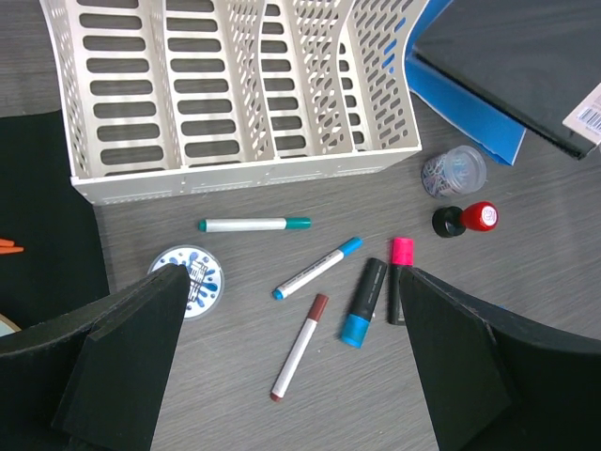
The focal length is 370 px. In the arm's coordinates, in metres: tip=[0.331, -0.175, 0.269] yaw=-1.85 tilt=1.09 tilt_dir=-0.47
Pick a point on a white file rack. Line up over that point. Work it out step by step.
White file rack: pixel (191, 96)
Going straight down, the gripper lands at: (223, 283)
Gap right in the picture: about -0.032 m
Gap up in the picture: about 0.200 m
Picture right, in the arm's axes = (cos(yaw), sin(yaw)) = (cos(-1.85), sin(-1.85)) = (-0.276, -0.961)
Picture up, in the arm's axes = (-sin(yaw), cos(yaw)) = (0.961, -0.276)
Move = gap right * picture right + gap up * picture up = -0.032 * (-0.276, -0.961) + 0.200 * (0.961, -0.276) = (0.201, -0.024) m
Goal = tip + move = (0.331, -0.175) + (0.201, -0.024) = (0.532, -0.199) m
Distance to move = sqrt(0.201^2 + (-0.024)^2) = 0.202 m
Already lined up (within 0.02 m)? 0.202 >= 0.02, so no
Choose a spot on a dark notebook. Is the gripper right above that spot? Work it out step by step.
Dark notebook: pixel (524, 55)
Going straight down, the gripper lands at: (223, 283)
Gap right in the picture: about 0.312 m
Gap up in the picture: about 0.251 m
Picture right, in the arm's axes = (cos(yaw), sin(yaw)) = (cos(-1.85), sin(-1.85)) = (-0.276, -0.961)
Picture up, in the arm's axes = (-sin(yaw), cos(yaw)) = (0.961, -0.276)
Move = gap right * picture right + gap up * picture up = 0.312 * (-0.276, -0.961) + 0.251 * (0.961, -0.276) = (0.155, -0.369) m
Goal = tip + move = (0.331, -0.175) + (0.155, -0.369) = (0.486, -0.544) m
Distance to move = sqrt(0.155^2 + (-0.369)^2) = 0.400 m
Lined up (within 0.02 m)? 0.400 >= 0.02, so no
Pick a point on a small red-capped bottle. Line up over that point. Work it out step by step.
Small red-capped bottle: pixel (452, 221)
Going straight down, the gripper lands at: (223, 283)
Gap right in the picture: about 0.291 m
Gap up in the picture: about 0.081 m
Picture right, in the arm's axes = (cos(yaw), sin(yaw)) = (cos(-1.85), sin(-1.85)) = (-0.276, -0.961)
Picture up, in the arm's axes = (-sin(yaw), cos(yaw)) = (0.961, -0.276)
Move = gap right * picture right + gap up * picture up = 0.291 * (-0.276, -0.961) + 0.081 * (0.961, -0.276) = (-0.002, -0.302) m
Goal = tip + move = (0.331, -0.175) + (-0.002, -0.302) = (0.329, -0.477) m
Distance to move = sqrt((-0.002)^2 + (-0.302)^2) = 0.302 m
Already lined up (within 0.02 m)? 0.302 >= 0.02, so no
